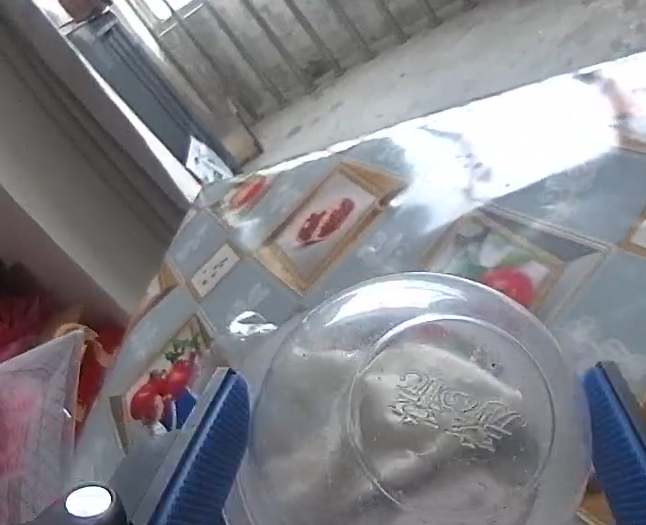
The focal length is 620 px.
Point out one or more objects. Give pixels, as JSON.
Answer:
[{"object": "clear plastic cup", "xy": [405, 460]}]

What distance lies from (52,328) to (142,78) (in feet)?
2.833

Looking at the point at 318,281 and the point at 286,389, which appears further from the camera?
the point at 318,281

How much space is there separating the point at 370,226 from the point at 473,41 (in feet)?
5.275

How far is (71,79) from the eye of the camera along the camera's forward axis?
1.301 meters

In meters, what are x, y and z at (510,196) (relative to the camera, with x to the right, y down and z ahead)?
(0.131, -0.046, 0.416)

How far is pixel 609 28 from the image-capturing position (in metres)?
1.431

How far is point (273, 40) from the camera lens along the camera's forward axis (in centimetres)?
238.4

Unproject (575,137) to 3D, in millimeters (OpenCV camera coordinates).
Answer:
(180, -90, 411)

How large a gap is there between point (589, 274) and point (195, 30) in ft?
7.872

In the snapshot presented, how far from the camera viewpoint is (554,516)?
104 millimetres

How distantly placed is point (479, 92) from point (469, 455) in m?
1.637

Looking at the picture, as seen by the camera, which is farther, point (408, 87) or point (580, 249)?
point (408, 87)

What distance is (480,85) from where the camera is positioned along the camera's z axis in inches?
64.68

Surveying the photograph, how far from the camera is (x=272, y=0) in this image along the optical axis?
7.425 ft

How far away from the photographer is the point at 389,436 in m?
0.109

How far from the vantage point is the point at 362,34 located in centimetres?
230.1

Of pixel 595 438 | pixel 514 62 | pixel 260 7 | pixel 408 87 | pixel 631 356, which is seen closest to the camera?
pixel 595 438
